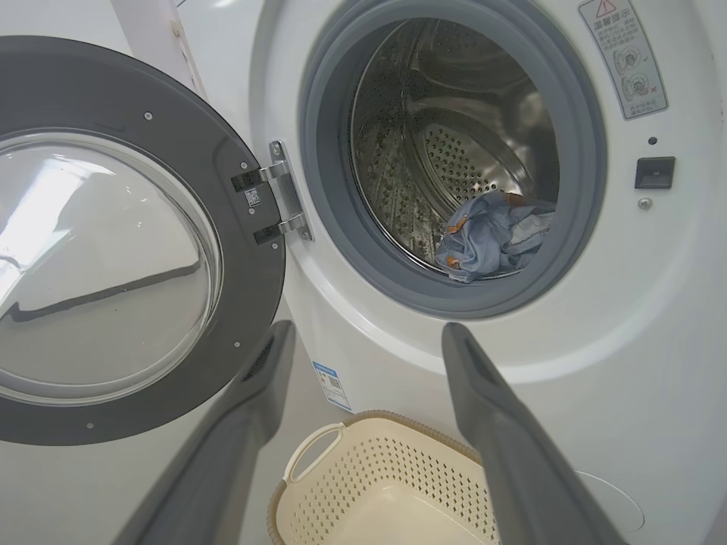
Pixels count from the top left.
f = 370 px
Query: Quick check: how far is the basket at (394, 418) from the door at (62, 256)?
Result: approximately 43.6 cm
Query: need distance the spot at (567, 79) to the clothes at (490, 241)
Result: approximately 22.7 cm
Query: dist the spot at (700, 415) to the spot at (363, 461)?
Result: approximately 40.1 cm
Query: What distance separates the basket at (394, 418) from the camera?
Result: approximately 51.0 cm
Query: The clothes at (490, 241) — depth?
Result: approximately 45.7 cm
